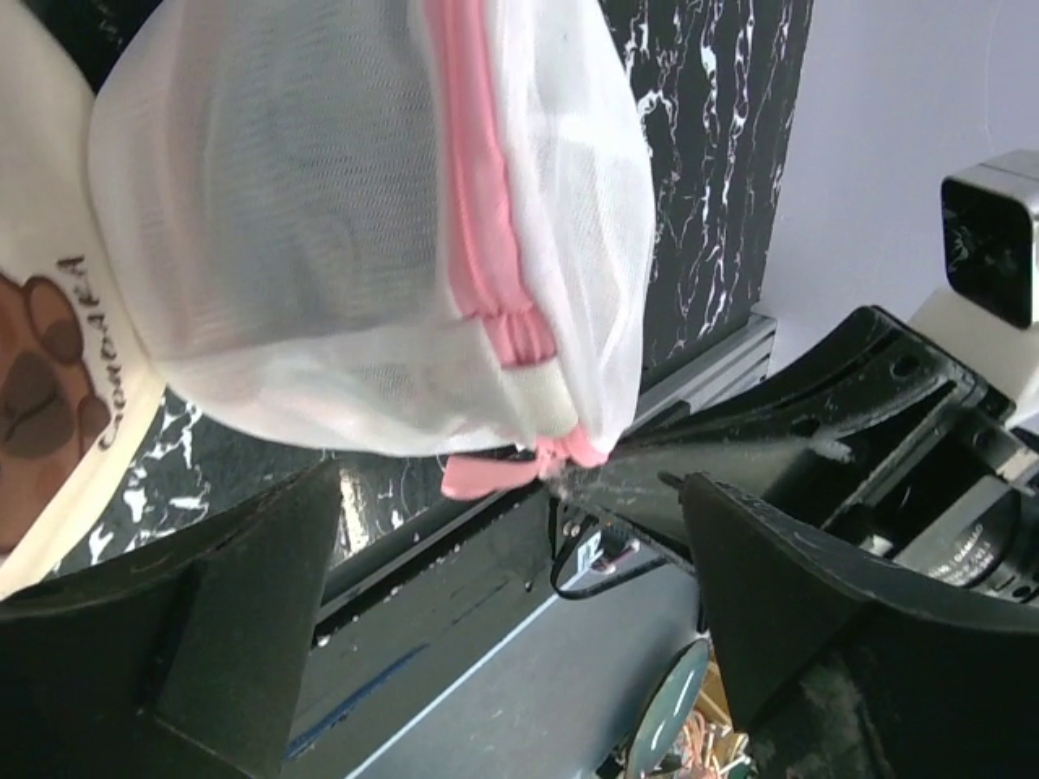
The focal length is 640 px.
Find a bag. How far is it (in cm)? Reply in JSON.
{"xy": [374, 228], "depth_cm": 13.9}
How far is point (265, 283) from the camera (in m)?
0.154
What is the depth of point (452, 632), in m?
0.435
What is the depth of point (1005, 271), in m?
0.185
